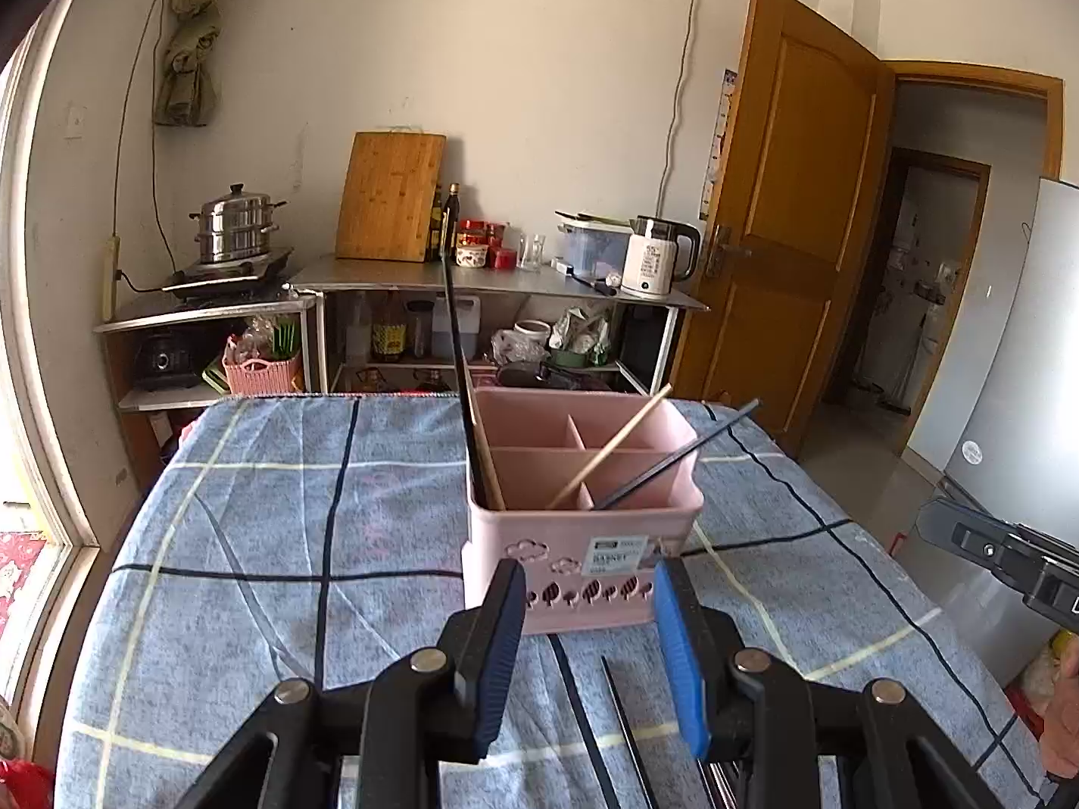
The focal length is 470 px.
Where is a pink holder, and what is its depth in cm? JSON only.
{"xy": [587, 560], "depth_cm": 28.5}
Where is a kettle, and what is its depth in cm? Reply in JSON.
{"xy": [650, 263], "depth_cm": 123.2}
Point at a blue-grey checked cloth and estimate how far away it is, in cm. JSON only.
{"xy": [229, 479], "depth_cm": 36.1}
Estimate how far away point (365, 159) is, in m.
1.143
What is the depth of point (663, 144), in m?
1.442
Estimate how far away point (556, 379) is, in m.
1.416
